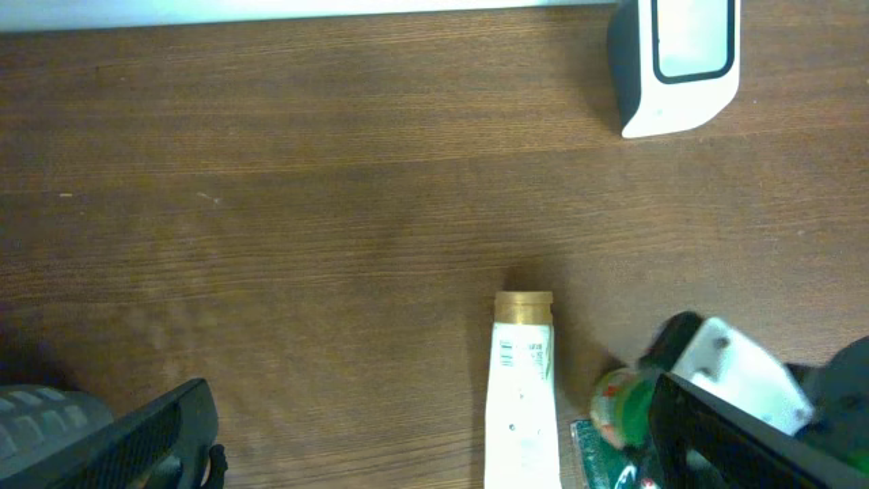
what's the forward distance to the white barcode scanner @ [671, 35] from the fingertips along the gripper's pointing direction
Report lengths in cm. 32.6
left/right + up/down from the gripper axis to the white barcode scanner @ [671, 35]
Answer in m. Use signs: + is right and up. [+0.192, +0.069]
